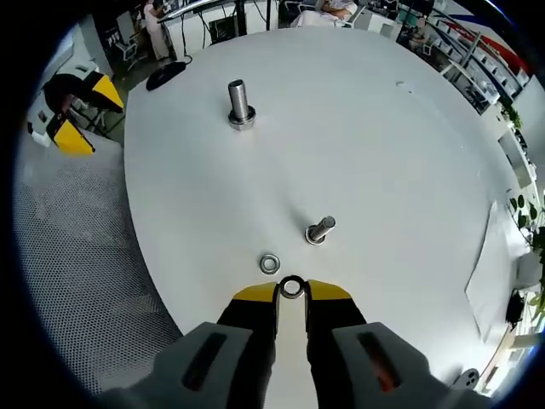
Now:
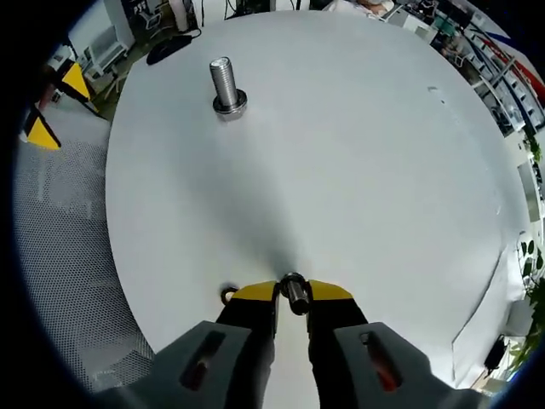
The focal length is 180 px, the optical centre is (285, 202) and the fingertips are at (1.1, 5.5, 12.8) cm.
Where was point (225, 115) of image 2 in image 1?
[239, 125]
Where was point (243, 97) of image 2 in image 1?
[251, 111]
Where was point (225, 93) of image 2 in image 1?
[239, 108]
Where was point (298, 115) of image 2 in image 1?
[296, 122]
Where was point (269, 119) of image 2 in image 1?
[274, 127]
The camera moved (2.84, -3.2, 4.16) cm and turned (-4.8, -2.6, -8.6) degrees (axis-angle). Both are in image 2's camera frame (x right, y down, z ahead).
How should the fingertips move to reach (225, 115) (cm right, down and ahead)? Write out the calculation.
In image 1: (239, 125)
Lens distortion: too large to triangulate
Depth: about 15.9 cm
Right of the camera: about -6.1 cm
Down from the camera: about -8.8 cm
From the fingertips = (right, down, depth) - fingertips = (-6.1, -8.8, 15.9) - (1.1, 5.5, 12.8) = (-7.2, -14.3, 3.1) cm
Is that point where the fingertips would close? no
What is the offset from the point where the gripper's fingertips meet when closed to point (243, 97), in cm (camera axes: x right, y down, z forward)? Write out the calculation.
In image 1: (251, 111)
Lens distortion: too large to triangulate
Depth: about 15.7 cm
Right of the camera: about -4.3 cm
Down from the camera: about -10.7 cm
From the fingertips = (right, down, depth) - fingertips = (-4.3, -10.7, 15.7) - (1.1, 5.5, 12.8) = (-5.4, -16.2, 2.9) cm
Is that point where the fingertips would close? no
